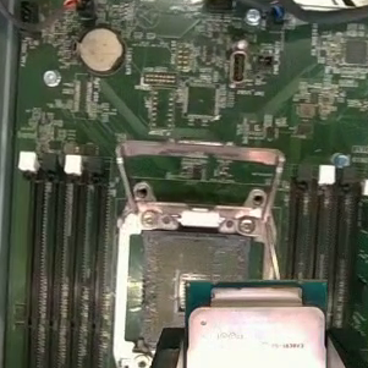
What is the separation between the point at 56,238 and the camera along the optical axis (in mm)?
241

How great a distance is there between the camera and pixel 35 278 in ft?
0.799

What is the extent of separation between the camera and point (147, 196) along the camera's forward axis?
23.8cm

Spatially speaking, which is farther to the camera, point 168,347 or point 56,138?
point 56,138

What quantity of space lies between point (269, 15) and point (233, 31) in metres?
0.019

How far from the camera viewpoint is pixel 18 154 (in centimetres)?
24.1

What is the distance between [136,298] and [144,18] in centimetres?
13.6

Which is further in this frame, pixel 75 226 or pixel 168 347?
pixel 75 226

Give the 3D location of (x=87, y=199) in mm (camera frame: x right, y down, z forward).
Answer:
(-46, 7, 239)

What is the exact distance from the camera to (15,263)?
24.5cm

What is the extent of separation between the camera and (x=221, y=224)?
23.5cm

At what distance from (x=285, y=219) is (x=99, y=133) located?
10.0 centimetres

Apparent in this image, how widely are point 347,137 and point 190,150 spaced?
0.078 metres

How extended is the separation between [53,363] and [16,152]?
105 millimetres

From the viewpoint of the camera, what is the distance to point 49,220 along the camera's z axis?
0.242 meters

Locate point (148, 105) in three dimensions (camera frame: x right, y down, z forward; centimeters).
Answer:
(-1.7, -3.8, 23.7)

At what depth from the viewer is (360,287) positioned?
22.0cm

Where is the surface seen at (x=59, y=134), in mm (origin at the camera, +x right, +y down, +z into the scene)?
(-60, -24, 240)

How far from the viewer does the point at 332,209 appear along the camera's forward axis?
0.231 metres

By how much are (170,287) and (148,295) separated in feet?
0.037

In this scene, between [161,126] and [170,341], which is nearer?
[170,341]
